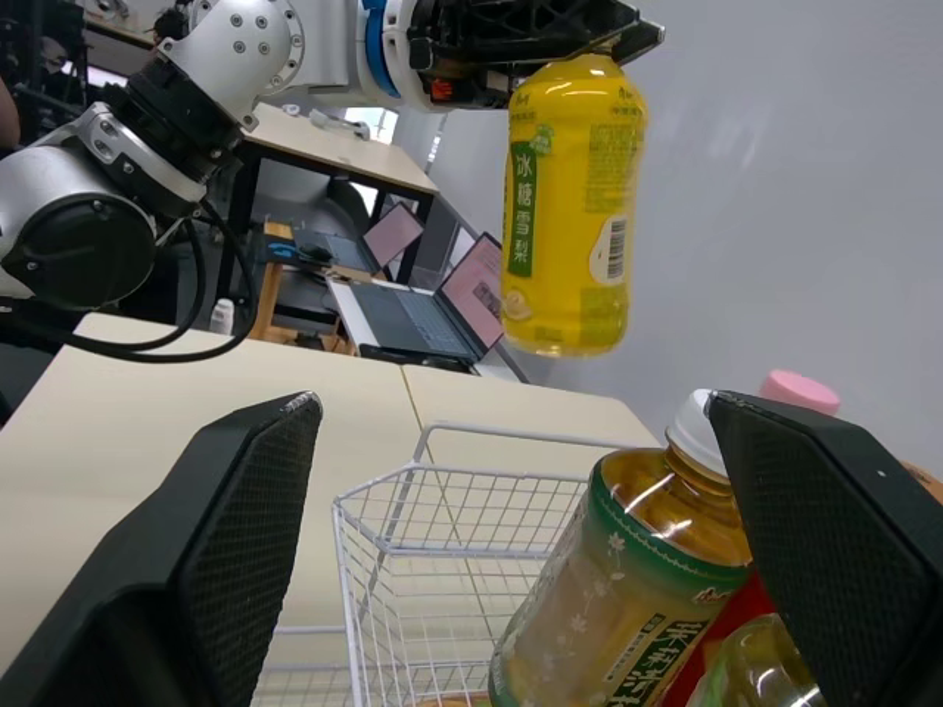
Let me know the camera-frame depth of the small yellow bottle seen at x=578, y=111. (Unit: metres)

0.202 metres.

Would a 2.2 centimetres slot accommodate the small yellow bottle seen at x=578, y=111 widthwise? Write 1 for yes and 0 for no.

0

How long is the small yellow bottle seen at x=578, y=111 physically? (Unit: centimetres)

11.3 centimetres.

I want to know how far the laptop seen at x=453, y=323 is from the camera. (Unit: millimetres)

1229 millimetres.

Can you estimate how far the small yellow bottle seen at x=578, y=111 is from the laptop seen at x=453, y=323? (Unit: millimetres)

1030 millimetres.

